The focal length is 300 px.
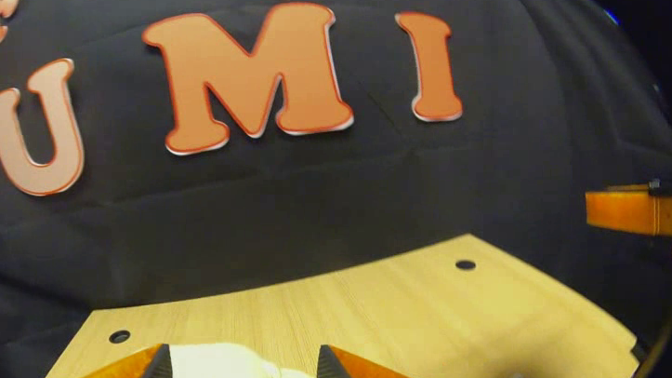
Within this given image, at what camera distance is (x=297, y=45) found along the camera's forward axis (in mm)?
476

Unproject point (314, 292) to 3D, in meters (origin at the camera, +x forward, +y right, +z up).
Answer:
(0.624, -0.039, -0.259)

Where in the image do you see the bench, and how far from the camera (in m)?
(422, 310), 0.518 m

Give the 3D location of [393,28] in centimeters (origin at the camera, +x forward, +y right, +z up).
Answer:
(51.4, 14.3, 36.1)

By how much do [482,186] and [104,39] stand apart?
892 mm

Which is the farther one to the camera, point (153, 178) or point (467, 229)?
point (467, 229)

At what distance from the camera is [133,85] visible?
40.9 cm

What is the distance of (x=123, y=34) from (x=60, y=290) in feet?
2.213

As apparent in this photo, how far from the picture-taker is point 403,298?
570mm

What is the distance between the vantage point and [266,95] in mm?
491

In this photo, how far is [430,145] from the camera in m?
0.614

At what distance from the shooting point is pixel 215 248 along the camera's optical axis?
57.1cm

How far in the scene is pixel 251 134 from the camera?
508 millimetres

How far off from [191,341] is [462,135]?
0.753 m

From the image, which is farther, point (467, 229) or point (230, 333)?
point (467, 229)

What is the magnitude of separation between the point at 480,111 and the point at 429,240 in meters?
0.371

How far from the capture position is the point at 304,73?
49.5 centimetres
